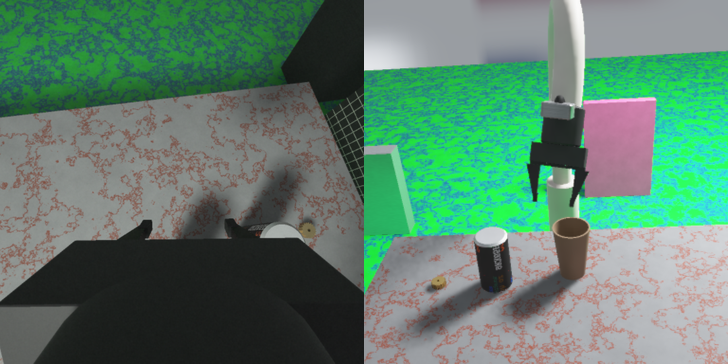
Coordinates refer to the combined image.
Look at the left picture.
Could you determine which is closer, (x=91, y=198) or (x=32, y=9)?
(x=91, y=198)

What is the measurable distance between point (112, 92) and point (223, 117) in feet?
3.20

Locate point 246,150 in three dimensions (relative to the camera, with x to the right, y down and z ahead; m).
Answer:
(0.146, -0.071, 0.414)

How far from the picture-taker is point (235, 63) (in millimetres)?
1277

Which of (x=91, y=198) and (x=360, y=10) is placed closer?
(x=91, y=198)

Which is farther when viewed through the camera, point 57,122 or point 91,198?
point 57,122

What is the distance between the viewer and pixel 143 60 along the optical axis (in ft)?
4.08

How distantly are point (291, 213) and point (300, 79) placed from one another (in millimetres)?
1149

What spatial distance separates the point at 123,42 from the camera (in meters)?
1.27

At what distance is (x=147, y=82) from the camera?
119.9cm

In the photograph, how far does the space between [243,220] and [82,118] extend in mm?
399

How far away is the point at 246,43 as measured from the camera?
1333 millimetres

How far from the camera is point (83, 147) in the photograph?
1.301ft

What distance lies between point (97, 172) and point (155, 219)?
0.15m

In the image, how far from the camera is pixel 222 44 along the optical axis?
1.32 metres

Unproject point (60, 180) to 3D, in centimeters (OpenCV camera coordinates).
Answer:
(-23.3, -0.2, 37.6)

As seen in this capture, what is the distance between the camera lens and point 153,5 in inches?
54.48
